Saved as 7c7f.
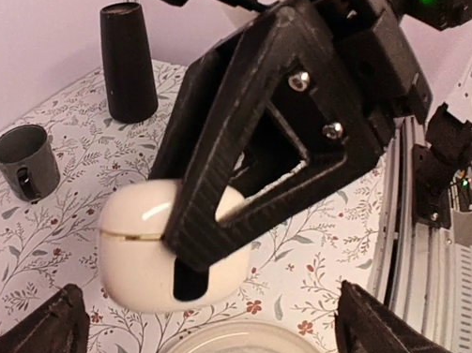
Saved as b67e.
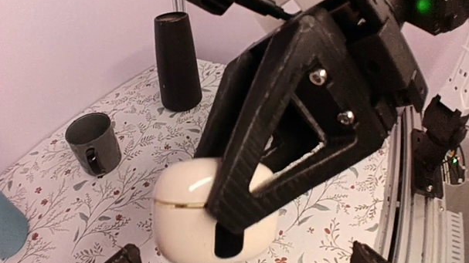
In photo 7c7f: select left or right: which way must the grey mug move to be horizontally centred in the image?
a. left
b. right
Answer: b
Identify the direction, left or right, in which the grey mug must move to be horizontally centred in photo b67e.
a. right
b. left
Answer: a
